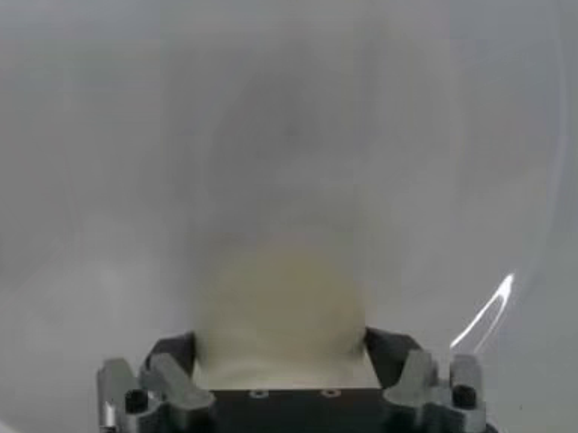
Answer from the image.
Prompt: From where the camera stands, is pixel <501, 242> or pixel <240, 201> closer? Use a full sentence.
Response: Between pixel <240, 201> and pixel <501, 242>, the nearer to the camera turns out to be pixel <240, 201>.

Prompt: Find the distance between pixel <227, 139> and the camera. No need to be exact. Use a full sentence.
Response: Looking through the camera, pixel <227, 139> is about 22 cm away.

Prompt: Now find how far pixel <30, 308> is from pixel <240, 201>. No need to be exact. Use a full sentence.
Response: The estimated distance from pixel <30, 308> to pixel <240, 201> is 10 cm.

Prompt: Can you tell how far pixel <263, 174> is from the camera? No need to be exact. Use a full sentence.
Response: Judging by eye, pixel <263, 174> is 23 cm from the camera.

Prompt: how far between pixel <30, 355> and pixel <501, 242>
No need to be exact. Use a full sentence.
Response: The distance of pixel <30, 355> from pixel <501, 242> is about 24 cm.

